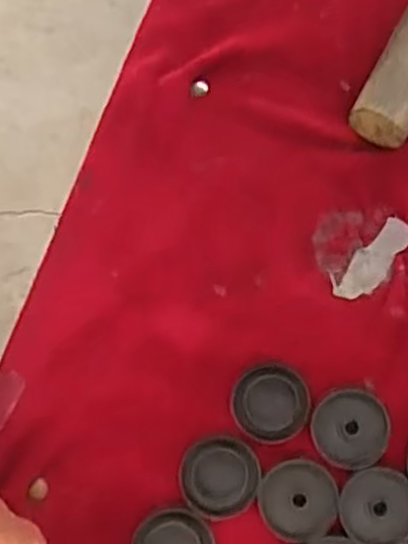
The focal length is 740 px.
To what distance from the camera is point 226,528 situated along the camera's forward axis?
0.302 metres

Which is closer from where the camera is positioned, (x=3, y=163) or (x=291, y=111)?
(x=291, y=111)

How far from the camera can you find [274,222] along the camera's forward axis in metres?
0.345

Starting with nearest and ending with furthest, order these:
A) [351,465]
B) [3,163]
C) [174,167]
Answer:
[351,465] < [174,167] < [3,163]

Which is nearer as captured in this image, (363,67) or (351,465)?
(351,465)

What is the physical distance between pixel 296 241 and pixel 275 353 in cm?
5.5

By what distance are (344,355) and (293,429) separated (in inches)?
1.57

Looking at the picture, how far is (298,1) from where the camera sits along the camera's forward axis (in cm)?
37.8

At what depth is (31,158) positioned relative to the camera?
112.2 cm

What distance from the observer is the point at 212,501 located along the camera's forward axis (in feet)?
1.002

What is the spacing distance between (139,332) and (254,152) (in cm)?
10.2

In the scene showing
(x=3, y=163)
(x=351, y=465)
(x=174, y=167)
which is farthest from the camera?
(x=3, y=163)

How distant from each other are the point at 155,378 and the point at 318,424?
0.073 m

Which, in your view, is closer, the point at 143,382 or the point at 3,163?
the point at 143,382

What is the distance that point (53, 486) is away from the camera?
0.316m

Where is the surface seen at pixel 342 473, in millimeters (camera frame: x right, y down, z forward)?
(58, 85, 304)

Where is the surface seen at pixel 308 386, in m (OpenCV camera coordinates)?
(0.045, 0.049, 0.315)

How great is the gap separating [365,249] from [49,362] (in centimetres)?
15.0

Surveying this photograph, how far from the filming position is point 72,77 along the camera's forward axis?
115.9cm

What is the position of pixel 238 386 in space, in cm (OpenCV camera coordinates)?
(1.5, 4.9, 31.6)

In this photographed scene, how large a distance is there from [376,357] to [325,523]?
0.243ft

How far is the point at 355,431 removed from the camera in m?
0.307

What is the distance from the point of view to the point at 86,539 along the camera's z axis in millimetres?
309
